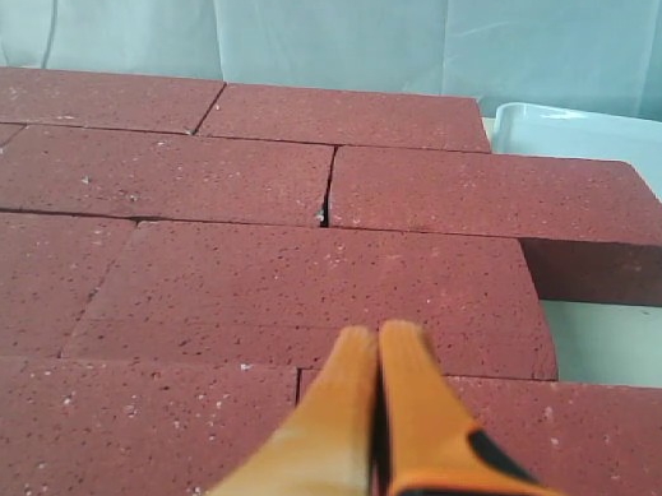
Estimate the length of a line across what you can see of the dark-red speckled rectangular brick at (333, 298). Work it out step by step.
Physical span ≈ 23.4 cm
Endpoints: (101, 287), (540, 308)
Apparent span = sqrt((540 - 101)^2 + (308 - 287)^2) = 440 px
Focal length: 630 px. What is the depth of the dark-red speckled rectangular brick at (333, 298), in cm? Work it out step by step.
Distance from the camera = focal length * physical span / apparent span = 630 * 23.4 / 440 = 33.5 cm
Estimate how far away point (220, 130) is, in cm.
51.1
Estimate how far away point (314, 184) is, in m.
0.445
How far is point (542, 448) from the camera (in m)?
0.267
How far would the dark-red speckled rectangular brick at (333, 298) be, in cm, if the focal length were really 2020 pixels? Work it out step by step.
Distance from the camera = focal length * physical span / apparent span = 2020 * 23.4 / 440 = 107.4 cm
